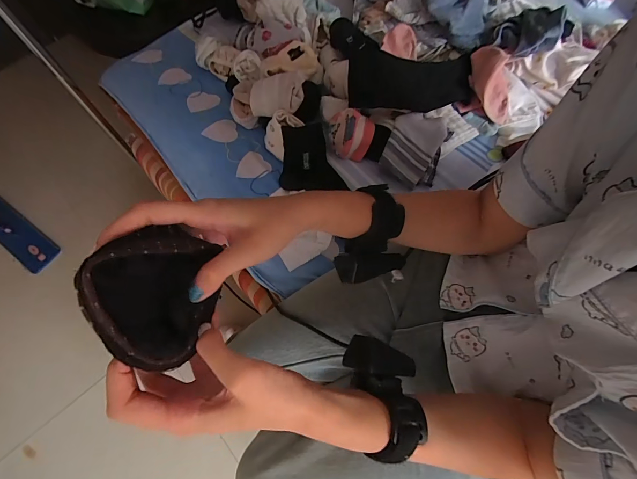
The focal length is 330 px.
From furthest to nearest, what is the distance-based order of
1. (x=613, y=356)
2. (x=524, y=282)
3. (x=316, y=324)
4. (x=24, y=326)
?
(x=24, y=326), (x=316, y=324), (x=524, y=282), (x=613, y=356)

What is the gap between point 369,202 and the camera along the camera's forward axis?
0.996 feet

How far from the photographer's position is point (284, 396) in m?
0.212

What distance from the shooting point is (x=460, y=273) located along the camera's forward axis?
394 millimetres

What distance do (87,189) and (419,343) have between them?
1454mm

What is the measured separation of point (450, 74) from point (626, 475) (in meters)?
0.566

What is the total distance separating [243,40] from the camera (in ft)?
2.126

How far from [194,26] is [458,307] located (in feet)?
2.727

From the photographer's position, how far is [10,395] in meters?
1.047

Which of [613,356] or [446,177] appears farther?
[446,177]

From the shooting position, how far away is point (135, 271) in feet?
0.684

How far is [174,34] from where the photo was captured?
0.760 m

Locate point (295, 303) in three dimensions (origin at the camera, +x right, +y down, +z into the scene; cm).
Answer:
(-3.2, 9.0, 46.1)

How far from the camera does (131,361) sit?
0.670ft

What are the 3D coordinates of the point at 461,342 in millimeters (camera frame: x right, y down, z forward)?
(163, 118, 373)

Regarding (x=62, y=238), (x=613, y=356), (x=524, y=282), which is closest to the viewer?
(x=613, y=356)

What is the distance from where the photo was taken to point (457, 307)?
0.373 metres

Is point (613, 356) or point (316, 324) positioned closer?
point (613, 356)

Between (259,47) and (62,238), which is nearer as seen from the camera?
(259,47)

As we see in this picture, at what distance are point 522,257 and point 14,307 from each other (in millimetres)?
1616

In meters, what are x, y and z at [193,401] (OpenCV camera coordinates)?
(-0.081, 0.105, 0.212)

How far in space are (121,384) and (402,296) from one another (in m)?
0.303

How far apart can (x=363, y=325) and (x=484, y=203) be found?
0.199m
